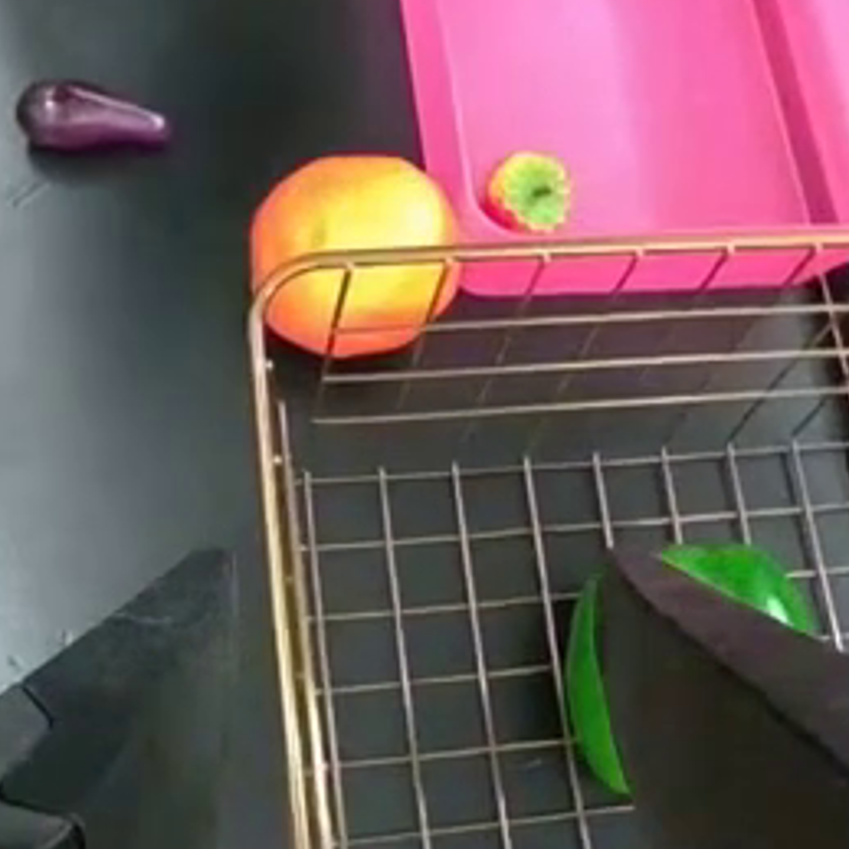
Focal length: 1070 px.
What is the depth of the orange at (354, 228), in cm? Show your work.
Actual span ≈ 6.9 cm
Opposite edges: (354, 155), (354, 355)
Span in the image = 355 - 155 = 200 px
Distance = focal length × actual span / span in the image = 1070 × 6.9 / 200 = 36.9 cm
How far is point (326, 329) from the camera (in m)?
0.367
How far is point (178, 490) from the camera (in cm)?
38.9
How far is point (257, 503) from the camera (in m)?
0.392
